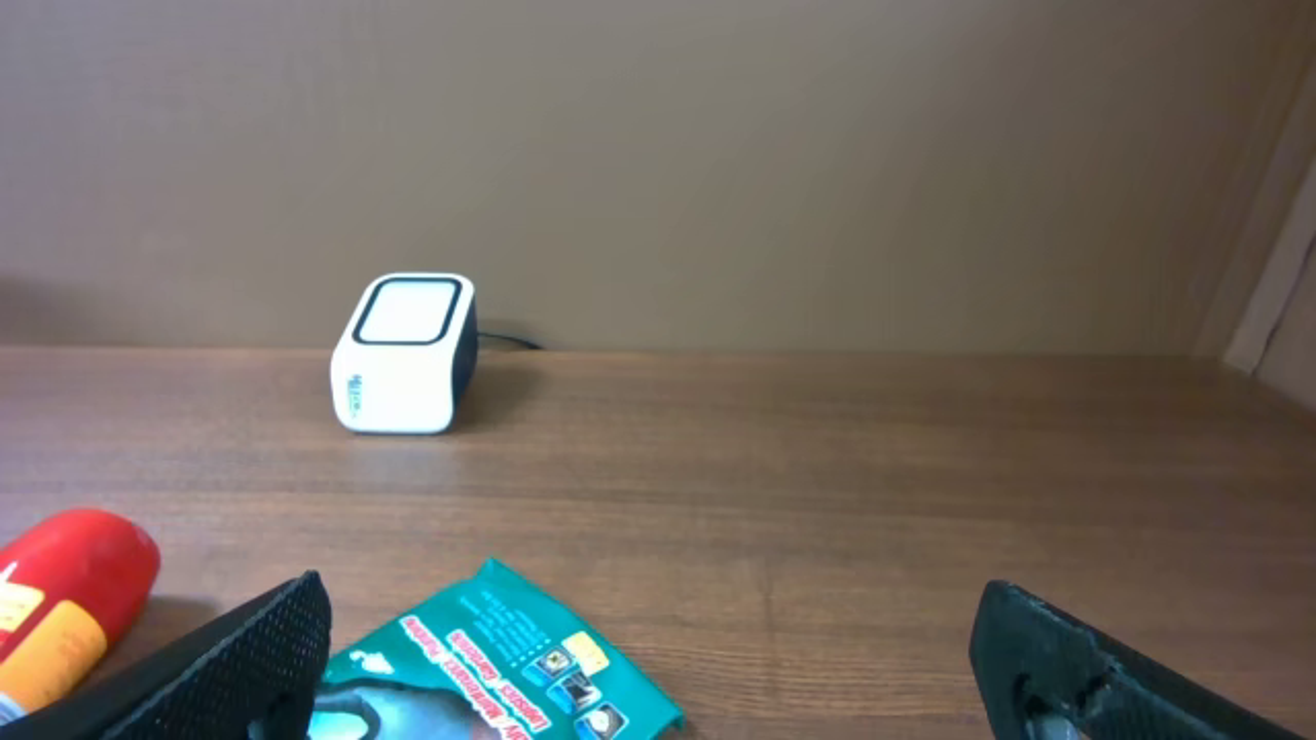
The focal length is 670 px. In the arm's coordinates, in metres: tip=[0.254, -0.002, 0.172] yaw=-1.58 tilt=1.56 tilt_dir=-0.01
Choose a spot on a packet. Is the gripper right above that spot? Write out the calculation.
Packet: pixel (486, 667)
Spot straight below the gripper: below the picture
Offset right in the picture ≈ -0.069 m
Offset up in the picture ≈ 0.129 m
Picture right, in the arm's axes = (cos(yaw), sin(yaw)) = (cos(-1.58), sin(-1.58)) = (-0.009, -1.000)
Picture up, in the arm's axes = (-sin(yaw), cos(yaw)) = (1.000, -0.009)
Move = offset right * picture right + offset up * picture up = -0.069 * (-0.009, -1.000) + 0.129 * (1.000, -0.009) = (0.130, 0.068) m
Goal = tip + move = (0.254, -0.002) + (0.130, 0.068) = (0.384, 0.066) m
Length of the move = sqrt(0.130^2 + 0.068^2) = 0.147 m
Lined up (within 0.02 m)? 0.147 >= 0.02, so no
